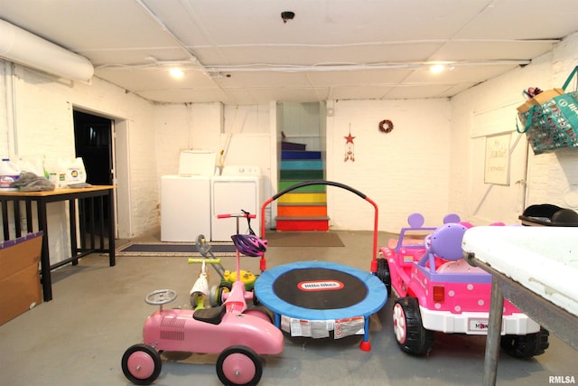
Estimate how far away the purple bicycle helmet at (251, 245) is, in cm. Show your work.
Edge pixels: (232, 240), (267, 242)
Actual size ≈ 26.4 cm
Size in the image = √((267 - 232)² + (242 - 240)²) = 35 px
Focal length ≈ 280 px
Depth = focal length × actual size / size in the image = 280 × 26.4 / 35 = 211.2 cm
